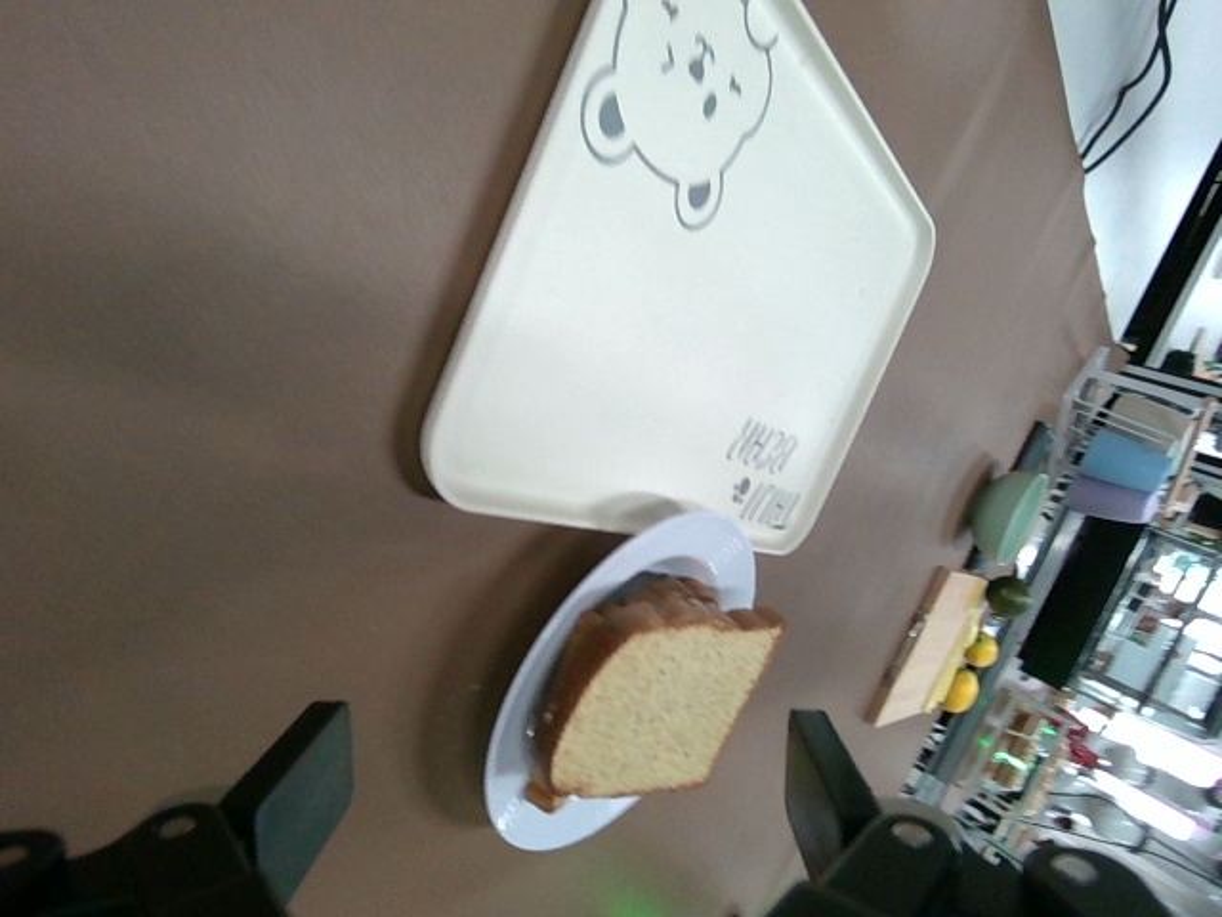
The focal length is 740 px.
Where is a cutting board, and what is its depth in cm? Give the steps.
Pixel: (913, 686)
Edges: (898, 719), (969, 573)
Size in the image = sqrt((969 - 898)^2 + (719 - 573)^2) = 162 px
Actual size: about 23.4 cm
Depth = focal length * actual size / size in the image = 740 * 23.4 / 162 = 106.9 cm
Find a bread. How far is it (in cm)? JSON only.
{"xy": [659, 669], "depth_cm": 36.9}
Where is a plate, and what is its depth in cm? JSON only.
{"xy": [701, 545], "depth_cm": 43.4}
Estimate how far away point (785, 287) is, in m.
0.444
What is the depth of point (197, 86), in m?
0.199
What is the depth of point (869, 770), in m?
1.122
